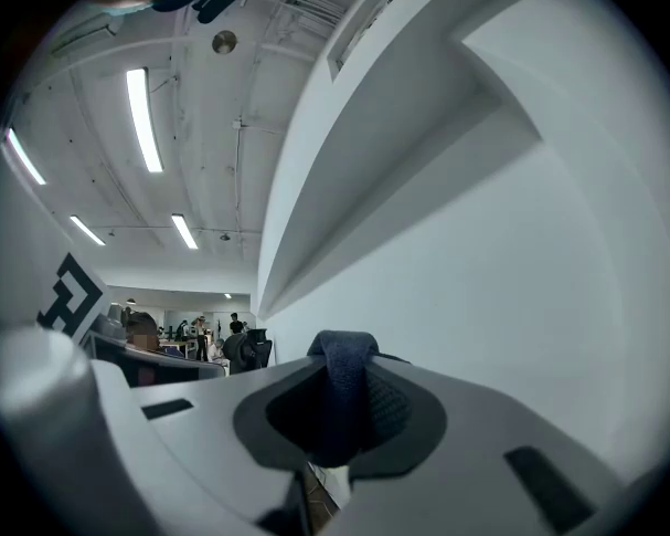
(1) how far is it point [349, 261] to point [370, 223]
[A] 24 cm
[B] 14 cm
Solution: B
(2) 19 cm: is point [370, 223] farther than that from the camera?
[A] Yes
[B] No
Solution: A
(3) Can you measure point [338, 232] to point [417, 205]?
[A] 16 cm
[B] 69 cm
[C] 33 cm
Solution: C
